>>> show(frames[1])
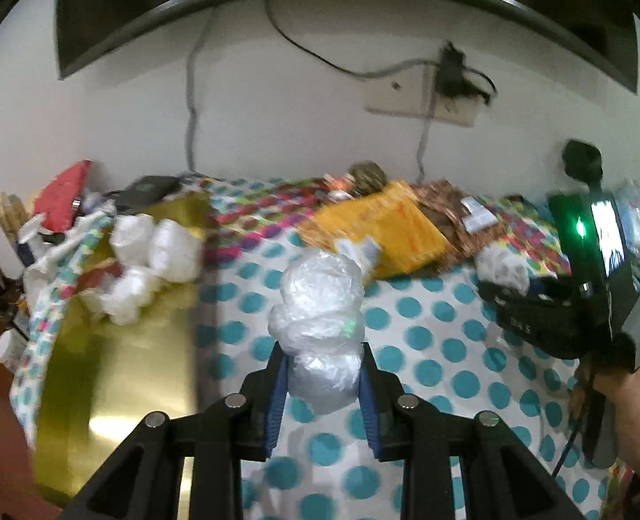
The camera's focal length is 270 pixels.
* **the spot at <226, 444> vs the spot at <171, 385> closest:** the spot at <226, 444>
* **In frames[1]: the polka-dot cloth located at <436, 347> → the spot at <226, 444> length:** 0.193 meters
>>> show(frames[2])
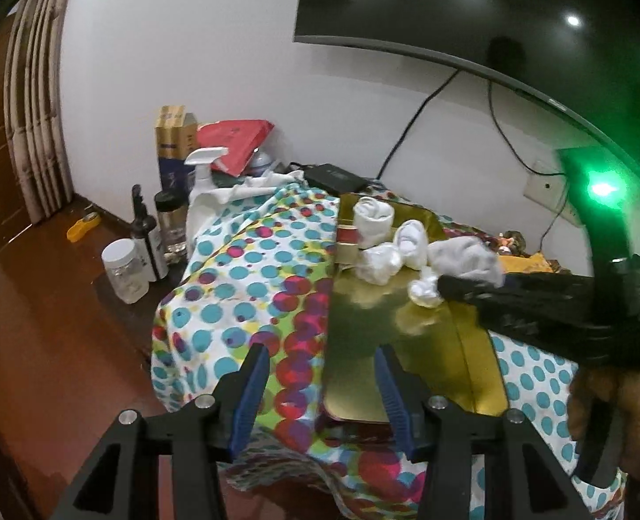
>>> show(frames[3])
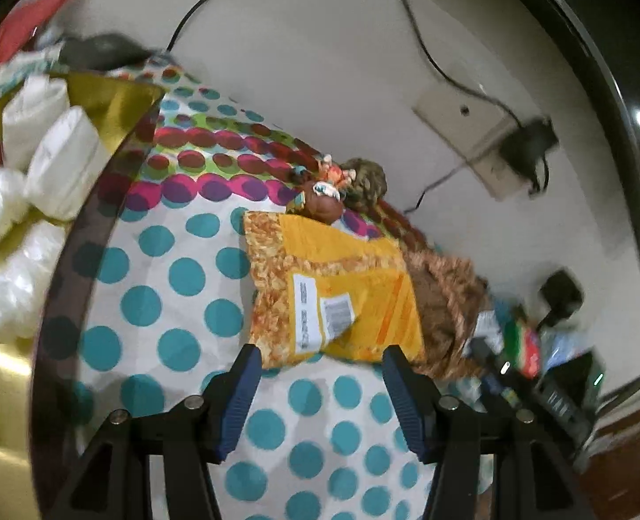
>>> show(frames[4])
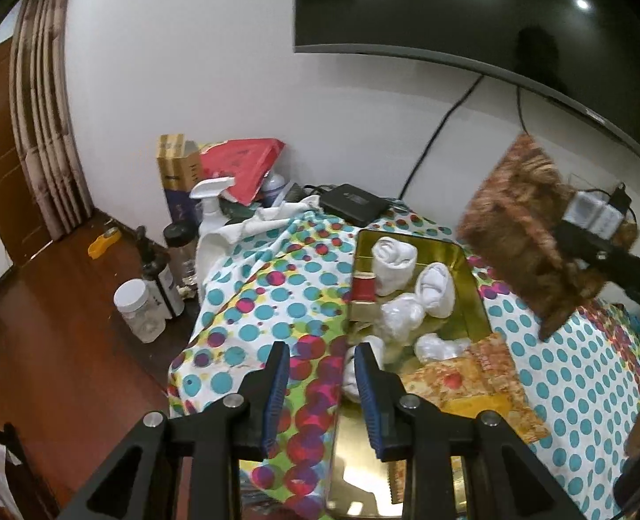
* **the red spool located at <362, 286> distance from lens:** 0.302 meters
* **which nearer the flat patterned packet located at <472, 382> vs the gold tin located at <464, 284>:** the flat patterned packet
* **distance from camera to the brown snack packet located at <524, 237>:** 0.144 meters
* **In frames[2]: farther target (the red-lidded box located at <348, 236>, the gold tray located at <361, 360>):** the red-lidded box
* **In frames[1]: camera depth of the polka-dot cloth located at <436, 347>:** 0.201 meters
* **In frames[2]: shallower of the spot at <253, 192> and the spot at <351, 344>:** the spot at <351, 344>
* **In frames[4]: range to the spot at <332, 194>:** 0.513 meters
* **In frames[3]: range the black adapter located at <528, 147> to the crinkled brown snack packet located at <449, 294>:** 0.180 meters
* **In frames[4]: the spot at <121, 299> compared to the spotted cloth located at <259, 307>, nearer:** the spotted cloth located at <259, 307>
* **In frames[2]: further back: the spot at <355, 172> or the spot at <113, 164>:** the spot at <113, 164>
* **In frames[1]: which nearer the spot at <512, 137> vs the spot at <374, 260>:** the spot at <374, 260>
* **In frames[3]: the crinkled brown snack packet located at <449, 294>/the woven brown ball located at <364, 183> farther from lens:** the woven brown ball
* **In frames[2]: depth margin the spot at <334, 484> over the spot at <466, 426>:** 0.120 meters
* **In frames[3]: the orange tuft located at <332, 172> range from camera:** 0.227 meters
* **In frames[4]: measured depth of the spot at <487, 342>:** 0.208 meters
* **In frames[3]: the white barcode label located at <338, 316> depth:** 0.163 meters
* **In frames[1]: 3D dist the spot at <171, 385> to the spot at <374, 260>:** 0.202 meters
